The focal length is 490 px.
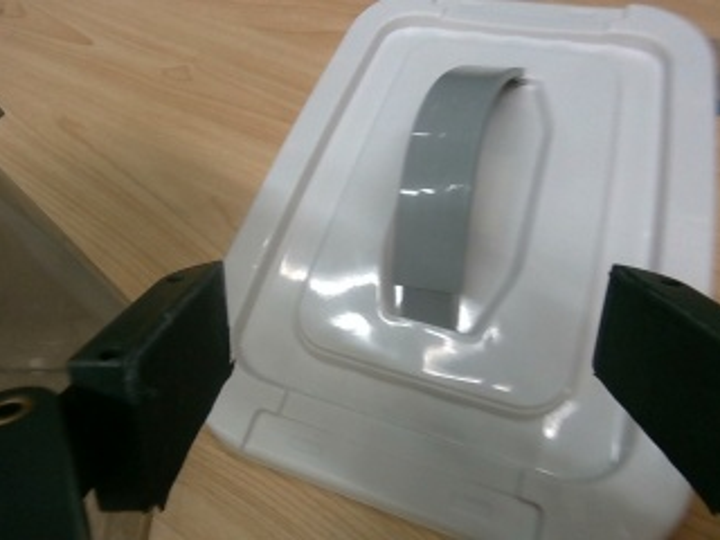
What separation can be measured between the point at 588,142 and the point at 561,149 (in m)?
0.011

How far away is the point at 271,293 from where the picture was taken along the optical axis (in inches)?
7.35

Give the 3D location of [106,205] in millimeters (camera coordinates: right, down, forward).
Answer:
(-120, -30, 231)

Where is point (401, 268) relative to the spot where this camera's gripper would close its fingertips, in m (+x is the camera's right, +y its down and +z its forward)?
(0.004, -0.007, 0.052)

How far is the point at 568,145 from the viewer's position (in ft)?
0.650

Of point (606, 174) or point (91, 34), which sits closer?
point (606, 174)

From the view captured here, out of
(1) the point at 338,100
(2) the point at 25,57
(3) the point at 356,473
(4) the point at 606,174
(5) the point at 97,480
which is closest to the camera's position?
(5) the point at 97,480

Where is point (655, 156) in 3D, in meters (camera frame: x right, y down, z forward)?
(0.116, -0.045, 0.190)

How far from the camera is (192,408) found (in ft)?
0.267

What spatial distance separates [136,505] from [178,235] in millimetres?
163

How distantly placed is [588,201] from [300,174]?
0.382 ft

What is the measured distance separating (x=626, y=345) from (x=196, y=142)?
21.5 cm

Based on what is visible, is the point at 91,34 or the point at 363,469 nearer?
the point at 363,469

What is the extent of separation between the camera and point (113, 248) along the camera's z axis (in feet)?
0.717

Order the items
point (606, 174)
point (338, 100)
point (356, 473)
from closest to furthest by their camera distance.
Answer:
1. point (356, 473)
2. point (606, 174)
3. point (338, 100)

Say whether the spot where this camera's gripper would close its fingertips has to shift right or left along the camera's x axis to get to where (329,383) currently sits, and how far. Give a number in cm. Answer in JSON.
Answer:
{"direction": "left", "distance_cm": 2.0}

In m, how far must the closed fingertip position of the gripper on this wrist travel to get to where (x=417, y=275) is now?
0.051

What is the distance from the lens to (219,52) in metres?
0.274

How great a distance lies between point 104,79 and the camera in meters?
0.277

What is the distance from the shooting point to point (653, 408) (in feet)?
0.272

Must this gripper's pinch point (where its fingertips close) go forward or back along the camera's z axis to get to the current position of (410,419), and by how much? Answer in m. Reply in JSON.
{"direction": "forward", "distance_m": 0.051}

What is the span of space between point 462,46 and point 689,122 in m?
0.106

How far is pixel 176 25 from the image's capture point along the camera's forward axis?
29.2 cm

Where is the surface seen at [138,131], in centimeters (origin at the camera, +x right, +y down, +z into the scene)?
(-11.4, -7.2, 25.2)

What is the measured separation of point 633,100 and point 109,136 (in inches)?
9.91

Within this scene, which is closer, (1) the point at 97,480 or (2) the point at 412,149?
(1) the point at 97,480

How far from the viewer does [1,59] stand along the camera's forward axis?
302 mm
